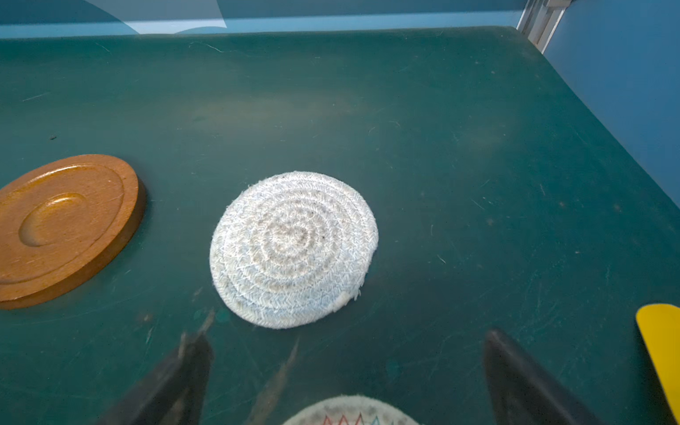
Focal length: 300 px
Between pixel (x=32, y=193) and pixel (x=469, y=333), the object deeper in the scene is pixel (x=32, y=193).
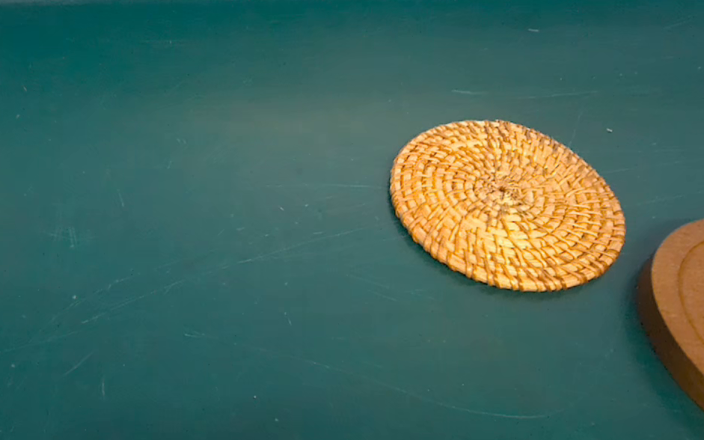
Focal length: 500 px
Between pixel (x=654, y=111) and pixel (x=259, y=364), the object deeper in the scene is pixel (x=654, y=111).
